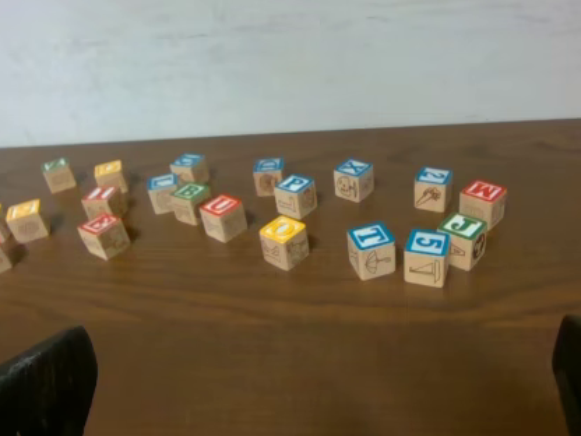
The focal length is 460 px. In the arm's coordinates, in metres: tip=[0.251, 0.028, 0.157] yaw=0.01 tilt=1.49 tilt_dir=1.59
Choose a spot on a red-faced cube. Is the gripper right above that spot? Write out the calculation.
Red-faced cube: pixel (225, 222)
Spot straight below the gripper: below the picture
Gap right in the picture: about -0.100 m
Gap up in the picture: about 0.285 m
Picture right, in the arm's axes = (cos(yaw), sin(yaw)) = (cos(0.01), sin(0.01)) = (1.000, 0.010)
Picture up, in the arm's axes = (-sin(yaw), cos(yaw)) = (-0.010, 1.000)
Move = gap right * picture right + gap up * picture up = -0.100 * (1.000, 0.010) + 0.285 * (-0.010, 1.000) = (-0.103, 0.284) m
New position = tip + move = (0.251, 0.028) + (-0.103, 0.284) = (0.148, 0.312) m
Distance to move = sqrt((-0.103)^2 + 0.284^2) = 0.302 m
Lined up (within 0.02 m)? 0.302 >= 0.02, so no
